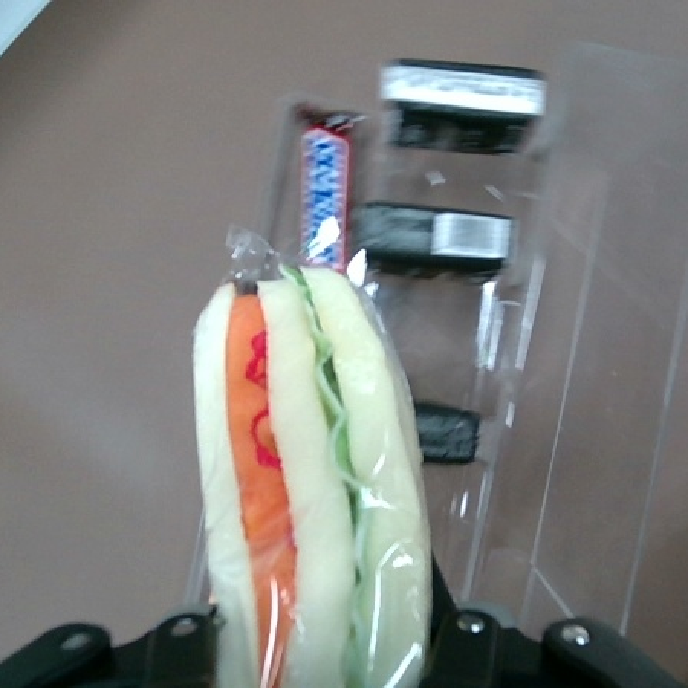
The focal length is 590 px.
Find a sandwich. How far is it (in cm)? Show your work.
Position in the image: (308, 436)
Endpoints: (205, 508), (421, 494)
Size in pixels = √((421 − 205)² + (508 − 494)²) = 216 px
Actual size ≈ 4.9 cm
Distance = focal length × actual size ÷ size in pixels = 590 × 4.9 ÷ 216 = 13.4 cm
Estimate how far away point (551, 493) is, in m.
0.424
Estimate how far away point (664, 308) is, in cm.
42.2
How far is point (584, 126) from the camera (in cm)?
42.3
